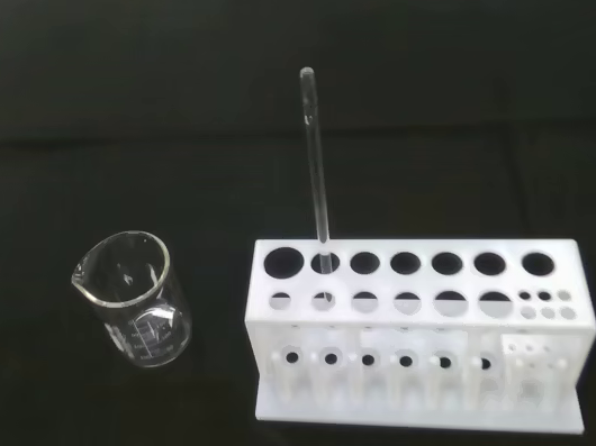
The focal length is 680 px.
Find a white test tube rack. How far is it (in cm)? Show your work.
Pixel: (415, 335)
Endpoints: (247, 332), (595, 336)
Apparent size = √((595 - 247)² + (336 - 332)²) = 348 px
Physical size ≈ 22.6 cm
Distance from the camera = focal length × physical size / apparent size = 680 × 22.6 / 348 = 44.2 cm
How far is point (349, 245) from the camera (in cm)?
50.4
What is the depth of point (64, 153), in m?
0.74
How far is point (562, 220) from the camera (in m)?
0.60
